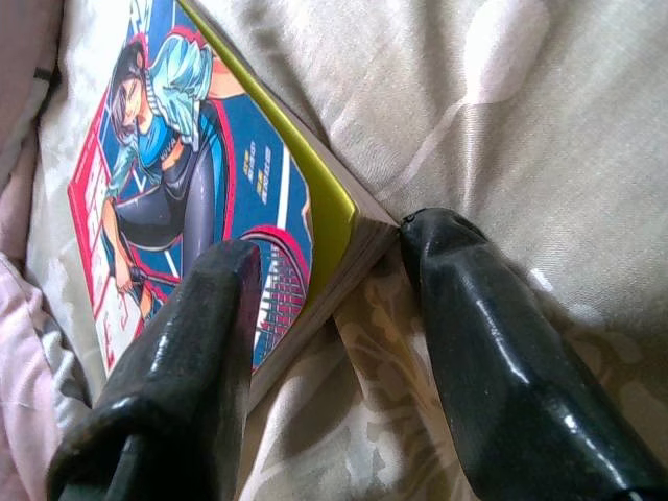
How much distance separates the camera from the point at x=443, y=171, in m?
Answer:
About 0.088m.
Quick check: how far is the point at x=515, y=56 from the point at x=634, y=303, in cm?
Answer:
Around 4.8cm, point to point.
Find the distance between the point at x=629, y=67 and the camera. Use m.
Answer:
Its depth is about 0.065m.
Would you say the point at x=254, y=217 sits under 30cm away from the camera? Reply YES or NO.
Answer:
YES
